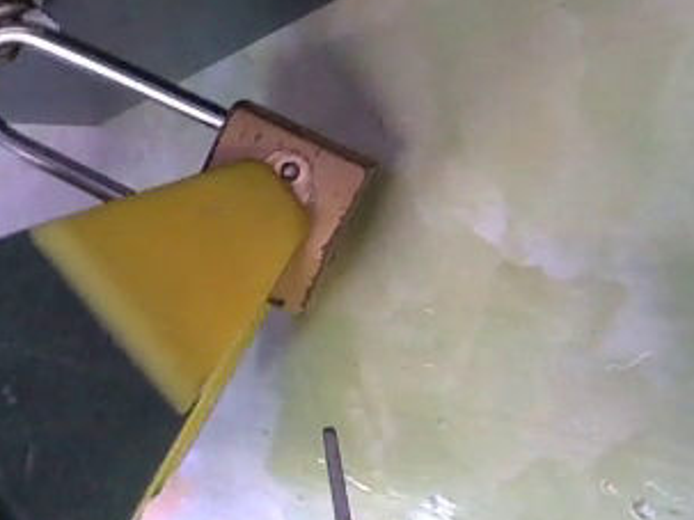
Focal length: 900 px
Prompt: Can you tell how far the point at [319, 328] is from the camera? Measure in centimetres.
Response: The point at [319, 328] sits about 17.8 centimeters away.

Prompt: How far does the point at [628, 308] lie from the point of view of this shot? Measure in centimetres.
Response: I'd say 11.6 centimeters.

Prompt: Which is further off, the point at [161, 134] or the point at [282, 88]?
Response: I think the point at [161, 134].

